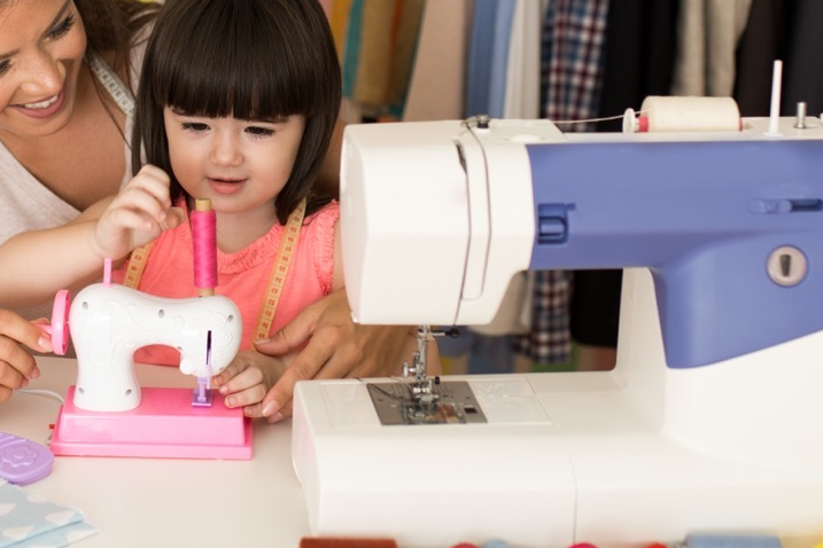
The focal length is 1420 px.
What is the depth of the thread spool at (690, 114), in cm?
129.6
